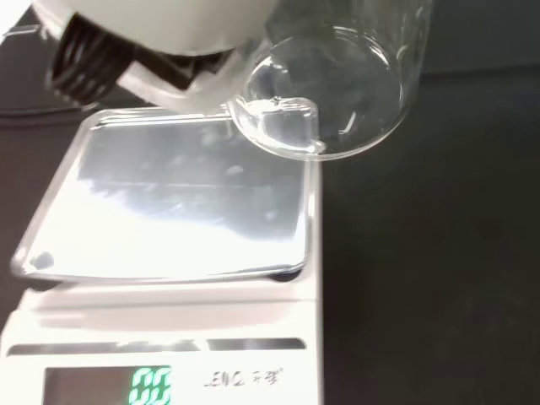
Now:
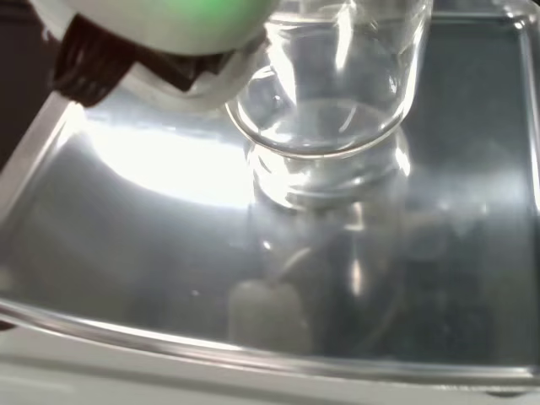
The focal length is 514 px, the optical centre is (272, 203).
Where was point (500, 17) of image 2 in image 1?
[299, 110]
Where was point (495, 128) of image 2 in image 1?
[291, 166]
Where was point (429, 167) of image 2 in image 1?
[259, 188]
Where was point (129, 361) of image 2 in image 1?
[112, 296]
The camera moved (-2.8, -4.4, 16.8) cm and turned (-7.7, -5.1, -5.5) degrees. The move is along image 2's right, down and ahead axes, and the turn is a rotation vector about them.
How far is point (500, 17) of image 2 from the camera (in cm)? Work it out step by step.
Match in image 1: (299, 110)
Lens distortion: small
With the camera's turn undone = (299, 110) rotated by (7.7, 5.1, 5.5) degrees = (360, 41)
Disparity in x = 360 − 500 = -140 px
Pixels from centre = 360 − 272 = 88 px
Depth = (focal length × move right − pixels from centre × move ahead) ÷ disparity = (514 × (-2.8) − 88 × 16.8) ÷ (-140) = (-1439.2 − 1478.4) ÷ (-140) = -2917.6 ÷ (-140) = 20.8 cm
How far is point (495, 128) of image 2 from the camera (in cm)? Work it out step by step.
Match in image 1: (291, 166)
Lens distortion: small
With the camera's turn undone = (291, 166) rotated by (7.7, 5.1, 5.5) degrees = (345, 99)
Disparity in x = 345 − 495 = -150 px
Pixels from centre = 345 − 272 = 73 px
Depth = (focal length × move right − pixels from centre × move ahead) ÷ disparity = (514 × (-2.8) − 73 × 16.8) ÷ (-150) = (-1439.2 − 1226.4) ÷ (-150) = -2665.6 ÷ (-150) = 17.8 cm
